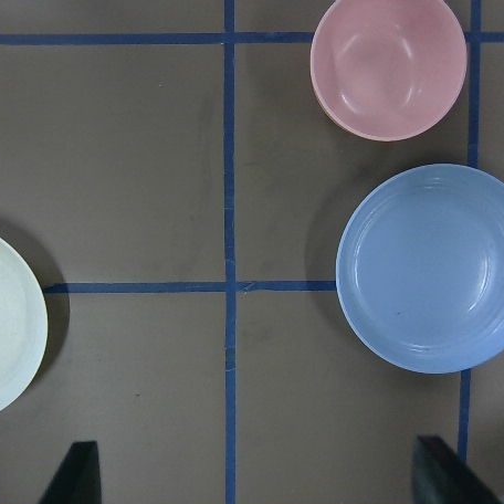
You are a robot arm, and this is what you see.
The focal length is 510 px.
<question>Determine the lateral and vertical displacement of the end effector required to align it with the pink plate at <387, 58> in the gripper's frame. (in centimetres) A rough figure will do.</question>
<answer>right by 15, up by 22</answer>
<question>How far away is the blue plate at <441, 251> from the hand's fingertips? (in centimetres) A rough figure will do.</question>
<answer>41</answer>
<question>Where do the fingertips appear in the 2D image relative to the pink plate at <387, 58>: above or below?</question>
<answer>below</answer>
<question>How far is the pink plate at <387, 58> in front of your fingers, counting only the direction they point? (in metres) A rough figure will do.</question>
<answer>0.35</answer>
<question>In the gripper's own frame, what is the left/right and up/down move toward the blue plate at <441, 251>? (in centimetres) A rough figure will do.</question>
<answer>right by 21, up by 3</answer>
